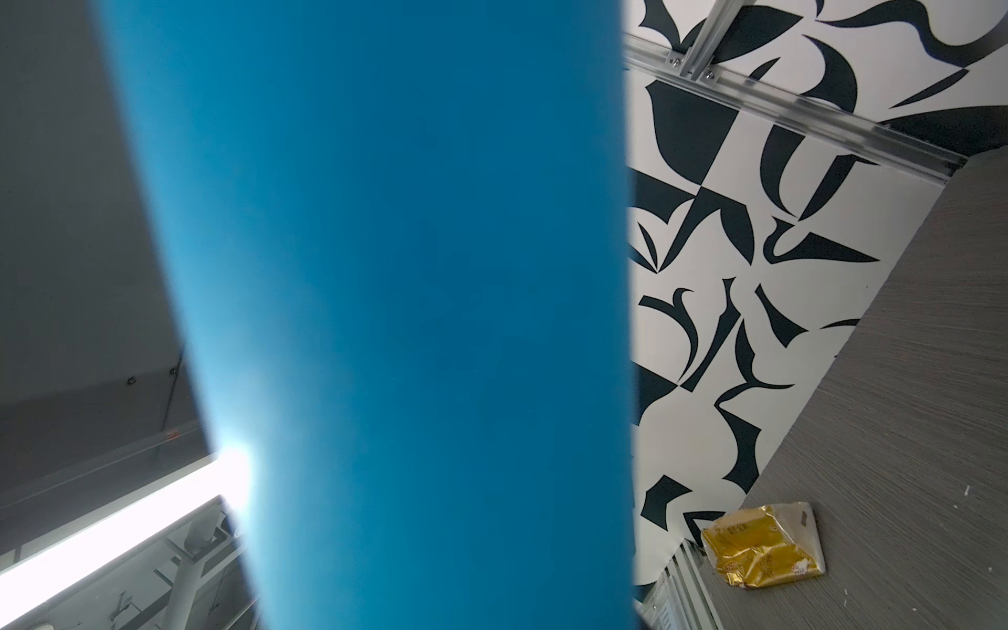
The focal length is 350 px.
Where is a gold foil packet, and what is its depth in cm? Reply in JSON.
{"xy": [761, 543], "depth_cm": 51.9}
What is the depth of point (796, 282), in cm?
61.7
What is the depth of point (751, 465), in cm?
67.0
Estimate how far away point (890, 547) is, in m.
0.385
